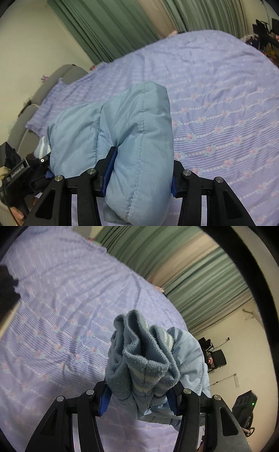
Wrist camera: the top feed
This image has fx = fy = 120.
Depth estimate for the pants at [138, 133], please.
Around 10.2 cm.

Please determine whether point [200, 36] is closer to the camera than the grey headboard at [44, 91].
Yes.

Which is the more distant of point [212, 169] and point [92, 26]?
Point [92, 26].

